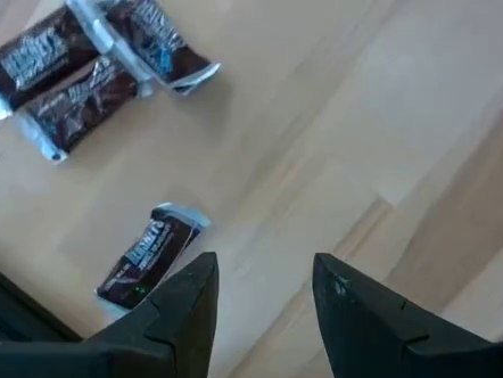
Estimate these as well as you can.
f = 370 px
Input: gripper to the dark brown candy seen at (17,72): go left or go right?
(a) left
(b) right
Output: (a)
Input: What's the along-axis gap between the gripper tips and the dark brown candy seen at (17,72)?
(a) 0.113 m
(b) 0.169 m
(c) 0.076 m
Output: (a)
